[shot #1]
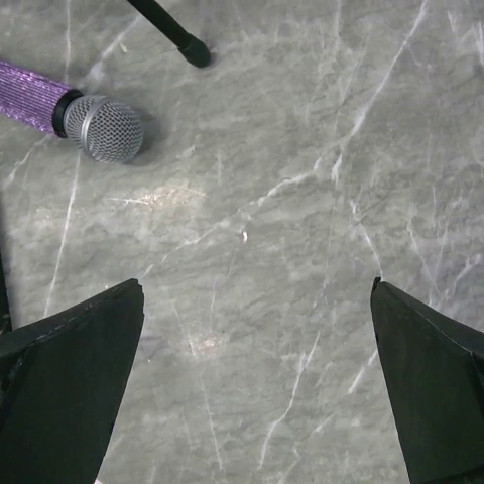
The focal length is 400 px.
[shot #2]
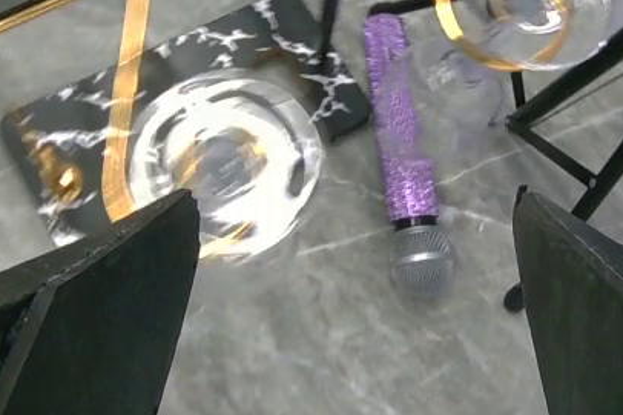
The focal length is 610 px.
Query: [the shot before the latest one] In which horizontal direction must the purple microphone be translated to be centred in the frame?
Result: right
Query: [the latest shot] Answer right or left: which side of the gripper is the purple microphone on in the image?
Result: right
